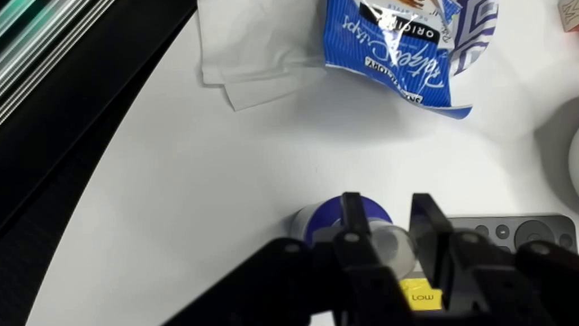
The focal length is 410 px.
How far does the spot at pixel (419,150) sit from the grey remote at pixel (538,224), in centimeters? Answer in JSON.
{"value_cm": 12.6}
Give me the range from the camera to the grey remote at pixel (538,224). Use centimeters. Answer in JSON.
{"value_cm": 35.9}
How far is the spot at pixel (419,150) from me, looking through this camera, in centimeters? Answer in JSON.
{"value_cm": 36.9}
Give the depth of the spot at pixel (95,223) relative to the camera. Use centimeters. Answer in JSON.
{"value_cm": 34.4}
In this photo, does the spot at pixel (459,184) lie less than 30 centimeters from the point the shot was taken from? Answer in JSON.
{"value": false}
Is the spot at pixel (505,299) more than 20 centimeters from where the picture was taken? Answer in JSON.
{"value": false}
